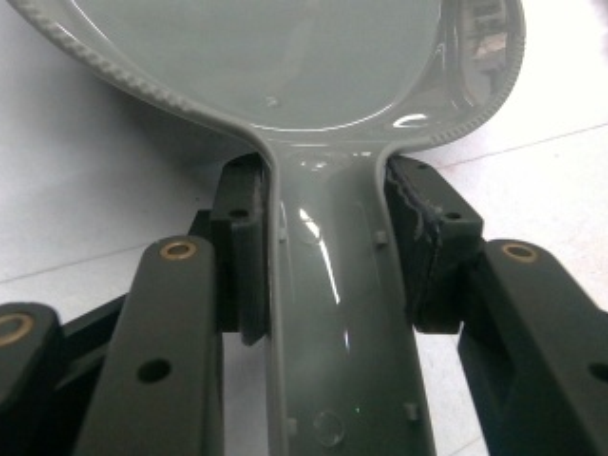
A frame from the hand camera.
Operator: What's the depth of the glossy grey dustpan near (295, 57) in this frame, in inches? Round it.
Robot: 5 inches.
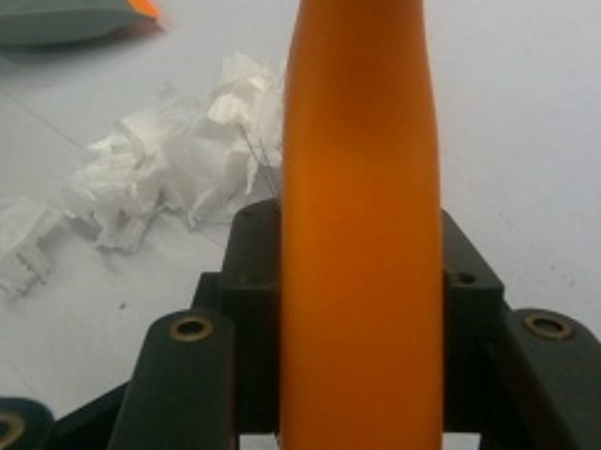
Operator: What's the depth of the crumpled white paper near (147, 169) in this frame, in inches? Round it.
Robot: 9 inches.
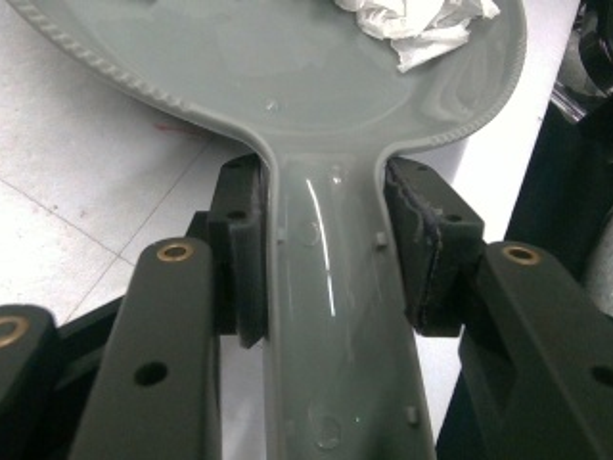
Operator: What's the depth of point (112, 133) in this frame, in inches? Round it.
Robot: 5 inches.
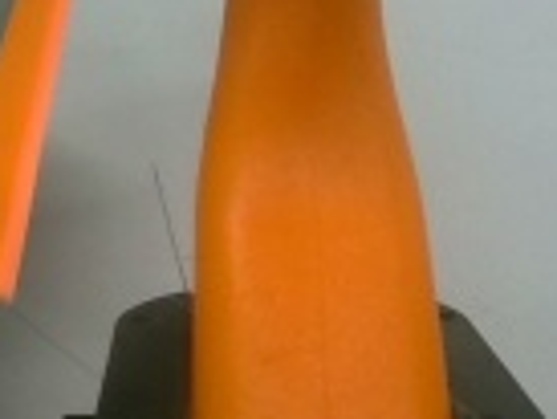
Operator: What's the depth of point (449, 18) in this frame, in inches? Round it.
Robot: 15 inches.
